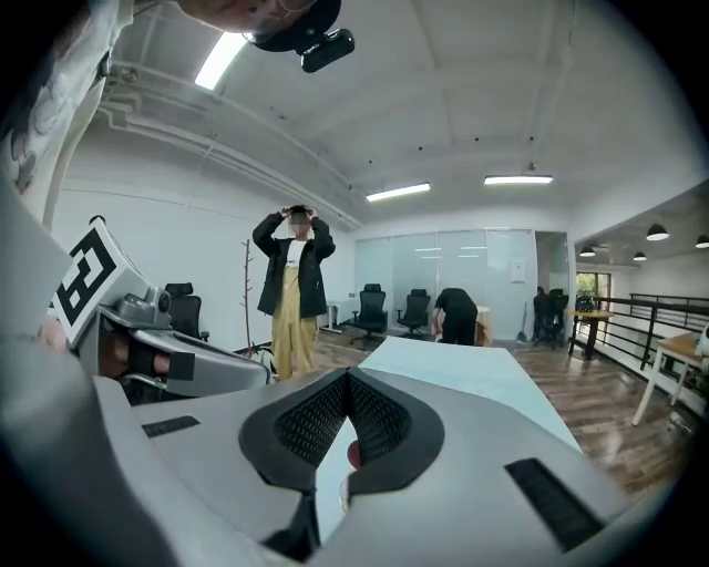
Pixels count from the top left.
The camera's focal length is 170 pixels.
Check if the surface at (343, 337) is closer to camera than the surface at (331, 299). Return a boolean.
True
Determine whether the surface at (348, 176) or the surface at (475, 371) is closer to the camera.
surface at (475, 371)
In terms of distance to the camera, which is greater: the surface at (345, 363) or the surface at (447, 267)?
surface at (447, 267)
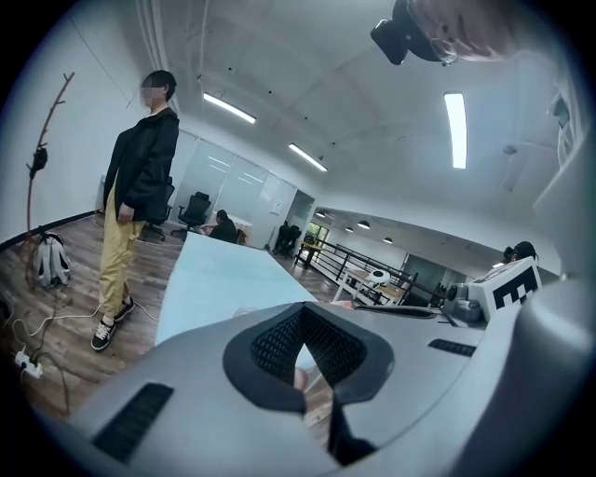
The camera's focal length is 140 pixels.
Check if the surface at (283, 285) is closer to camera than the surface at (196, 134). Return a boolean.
True
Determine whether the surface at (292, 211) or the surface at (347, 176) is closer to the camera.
surface at (347, 176)
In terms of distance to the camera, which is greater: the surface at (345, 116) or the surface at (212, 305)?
surface at (345, 116)
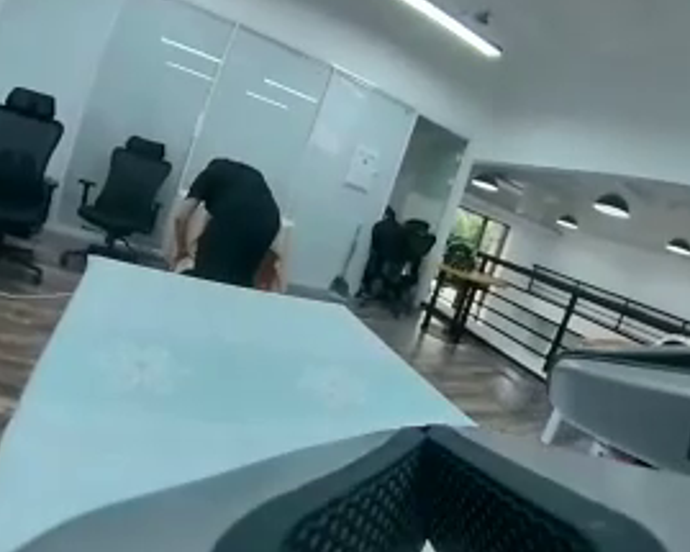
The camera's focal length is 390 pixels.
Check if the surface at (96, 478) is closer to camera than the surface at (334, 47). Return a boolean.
True
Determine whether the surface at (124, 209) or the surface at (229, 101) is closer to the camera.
surface at (124, 209)
